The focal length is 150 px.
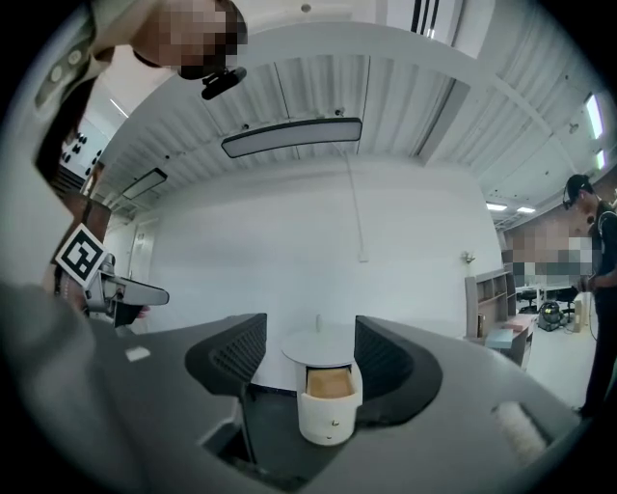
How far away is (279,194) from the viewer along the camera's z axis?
151.2 cm

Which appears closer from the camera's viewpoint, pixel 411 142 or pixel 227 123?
pixel 227 123

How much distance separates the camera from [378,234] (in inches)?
49.78

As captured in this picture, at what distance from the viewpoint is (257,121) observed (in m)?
1.107

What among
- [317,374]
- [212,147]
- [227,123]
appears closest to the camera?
[317,374]

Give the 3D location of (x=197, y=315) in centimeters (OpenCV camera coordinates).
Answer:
(-125.7, 80.5, 123.8)

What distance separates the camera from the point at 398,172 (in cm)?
143.1

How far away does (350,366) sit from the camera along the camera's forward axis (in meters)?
0.627

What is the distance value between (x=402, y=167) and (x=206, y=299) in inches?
105.07

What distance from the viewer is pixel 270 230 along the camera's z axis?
1.403m

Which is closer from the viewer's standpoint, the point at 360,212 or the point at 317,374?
the point at 317,374

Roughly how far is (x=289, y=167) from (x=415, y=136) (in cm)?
152.3

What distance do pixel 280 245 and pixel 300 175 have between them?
2.764 ft

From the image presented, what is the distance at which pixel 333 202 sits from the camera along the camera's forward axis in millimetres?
1409

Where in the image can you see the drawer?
(329,382)

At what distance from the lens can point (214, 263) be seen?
1.377m

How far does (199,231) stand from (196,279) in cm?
59.2

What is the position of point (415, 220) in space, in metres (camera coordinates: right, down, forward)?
(1.031, -0.221, 1.255)
